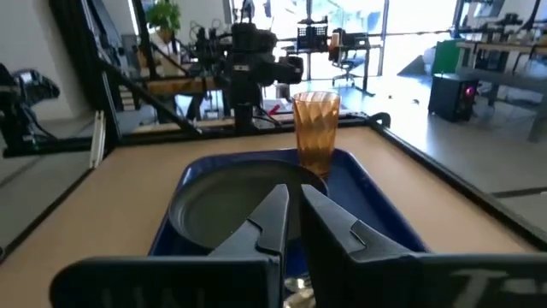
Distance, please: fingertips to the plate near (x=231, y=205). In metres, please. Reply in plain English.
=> My estimate: 0.391 m.
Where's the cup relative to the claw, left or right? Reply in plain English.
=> Hmm, right.
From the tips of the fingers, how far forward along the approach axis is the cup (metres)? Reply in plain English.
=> Around 0.410 m forward.
